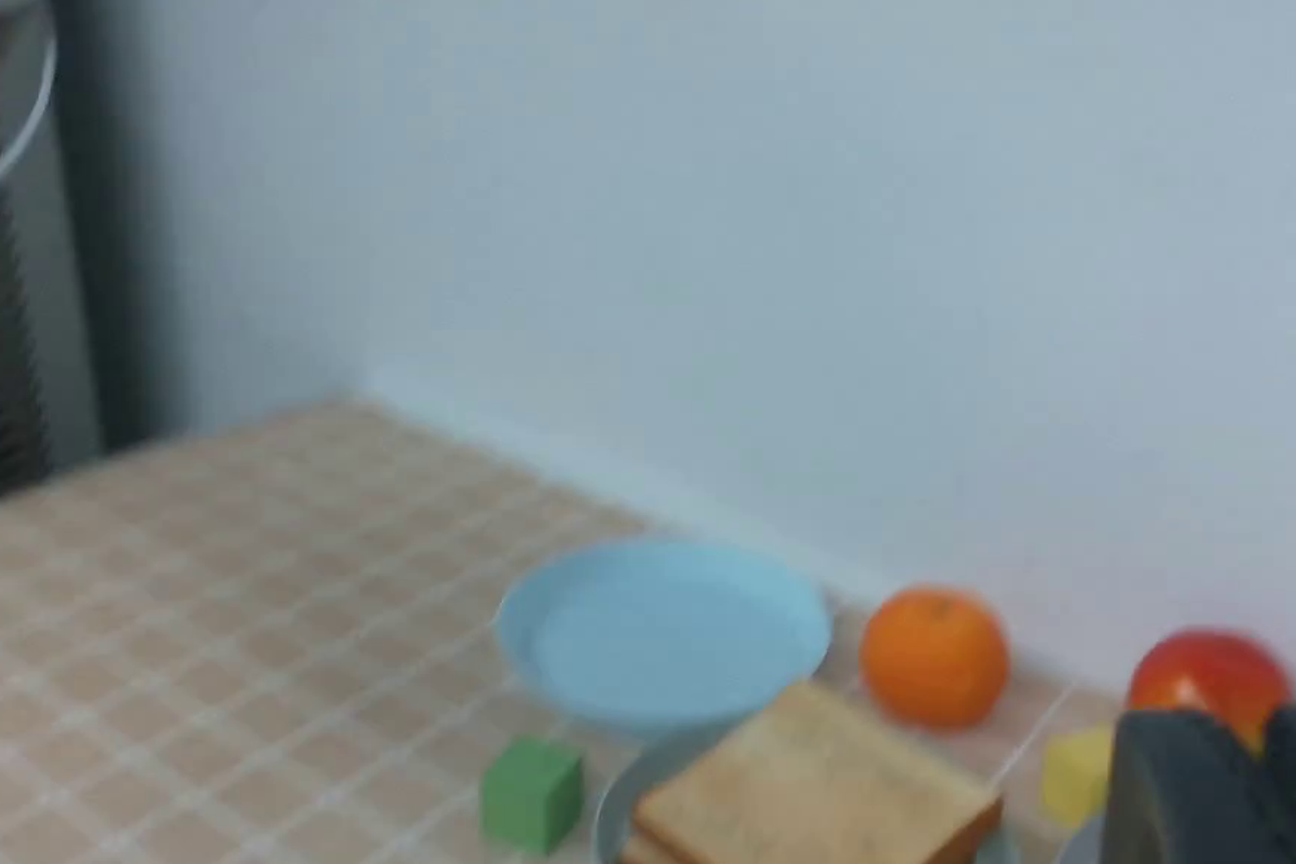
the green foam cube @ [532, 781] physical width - 4.8 cm
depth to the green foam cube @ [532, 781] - 60.6 cm
